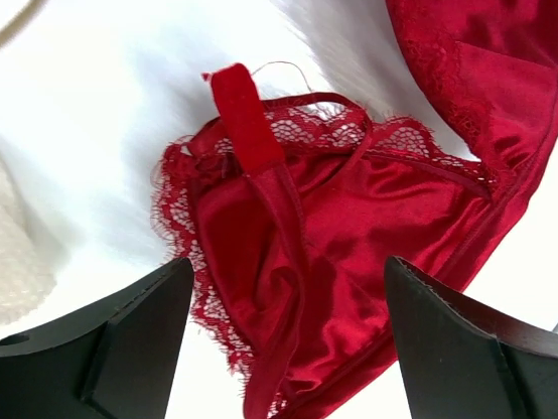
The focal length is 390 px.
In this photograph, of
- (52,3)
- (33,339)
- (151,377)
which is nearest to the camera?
(33,339)

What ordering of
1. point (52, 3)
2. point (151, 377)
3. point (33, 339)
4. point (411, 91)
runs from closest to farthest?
point (33, 339), point (151, 377), point (52, 3), point (411, 91)

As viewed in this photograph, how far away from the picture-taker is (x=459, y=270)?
195 mm

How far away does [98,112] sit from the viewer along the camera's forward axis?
7.53 inches

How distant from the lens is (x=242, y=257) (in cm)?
20.0

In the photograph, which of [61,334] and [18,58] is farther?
[18,58]

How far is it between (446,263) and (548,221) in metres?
0.099

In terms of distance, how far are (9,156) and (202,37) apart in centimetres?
10.9

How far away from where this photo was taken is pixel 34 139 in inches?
7.43

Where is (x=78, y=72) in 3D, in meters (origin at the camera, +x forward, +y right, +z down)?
(0.187, -0.095, -0.065)

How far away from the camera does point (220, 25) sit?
0.194 meters

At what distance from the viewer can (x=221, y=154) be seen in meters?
0.188

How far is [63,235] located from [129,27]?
10.7cm

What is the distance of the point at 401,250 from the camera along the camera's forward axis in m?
0.214

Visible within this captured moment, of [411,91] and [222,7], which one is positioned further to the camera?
[411,91]

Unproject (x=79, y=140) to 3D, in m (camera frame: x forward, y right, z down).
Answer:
(0.192, -0.097, -0.034)

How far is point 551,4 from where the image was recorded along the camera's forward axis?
0.672 ft

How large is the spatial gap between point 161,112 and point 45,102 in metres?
0.053

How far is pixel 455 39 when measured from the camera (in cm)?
19.7

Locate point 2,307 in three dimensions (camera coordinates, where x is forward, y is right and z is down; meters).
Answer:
(0.146, -0.104, 0.037)

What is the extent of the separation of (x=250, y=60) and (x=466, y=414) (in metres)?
0.176

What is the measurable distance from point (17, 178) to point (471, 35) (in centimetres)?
23.9
